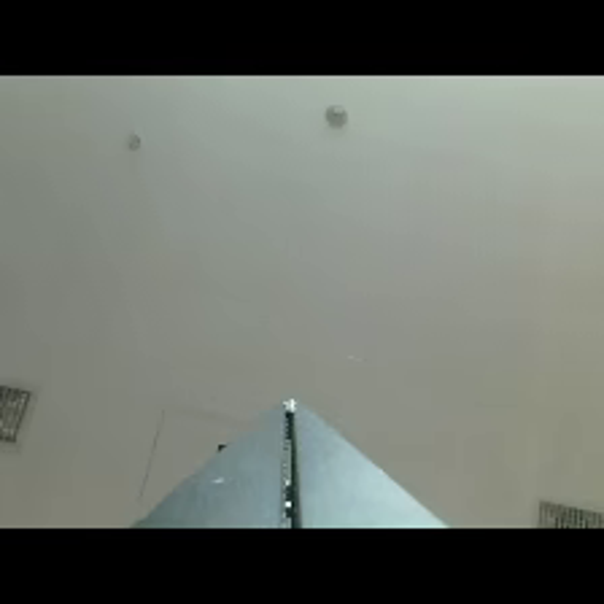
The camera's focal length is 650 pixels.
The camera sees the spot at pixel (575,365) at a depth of 0.458 m.
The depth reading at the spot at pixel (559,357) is 0.459 m.
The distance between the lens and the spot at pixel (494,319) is 0.465 m.
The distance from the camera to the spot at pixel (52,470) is 0.431 m.
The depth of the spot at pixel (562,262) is 0.476 m.
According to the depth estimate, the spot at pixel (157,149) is 0.486 m from the camera.
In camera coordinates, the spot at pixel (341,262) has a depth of 0.470 m.
